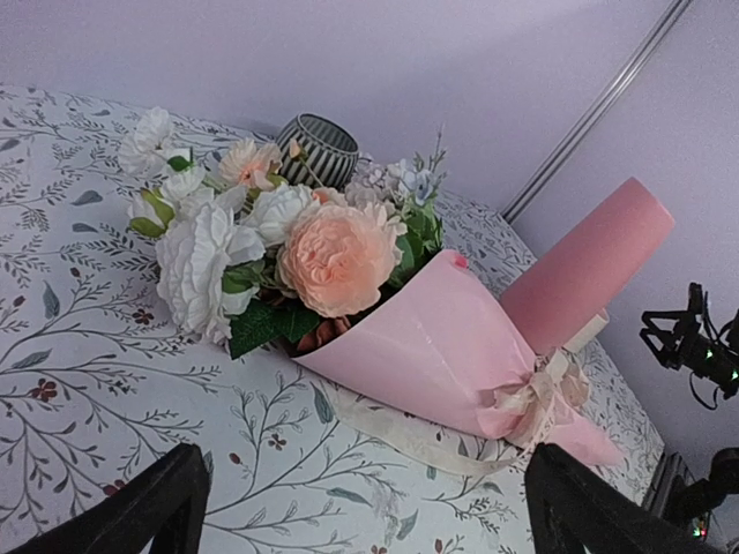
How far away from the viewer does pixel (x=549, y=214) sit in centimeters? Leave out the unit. 92.3
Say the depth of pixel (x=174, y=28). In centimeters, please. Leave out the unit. 37.1
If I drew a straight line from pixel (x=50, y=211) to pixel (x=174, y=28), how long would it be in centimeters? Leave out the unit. 27.3
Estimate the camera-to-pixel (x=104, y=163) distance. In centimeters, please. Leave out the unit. 32.1
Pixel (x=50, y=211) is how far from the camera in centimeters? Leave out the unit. 24.9
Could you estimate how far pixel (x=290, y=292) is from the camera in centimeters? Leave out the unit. 25.2
